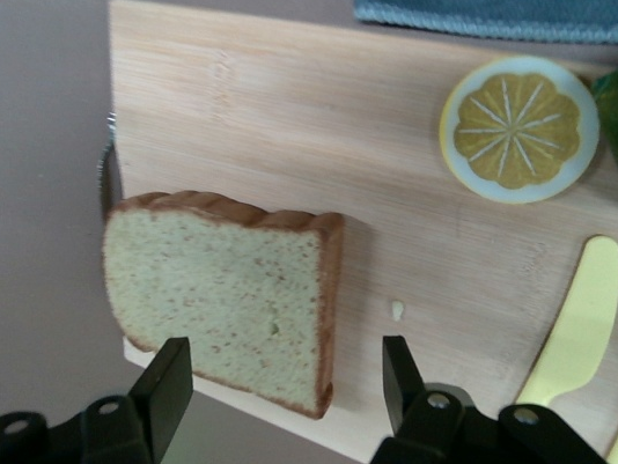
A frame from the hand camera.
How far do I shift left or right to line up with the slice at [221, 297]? Left by 4.0 cm
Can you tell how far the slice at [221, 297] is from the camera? 24.2 cm
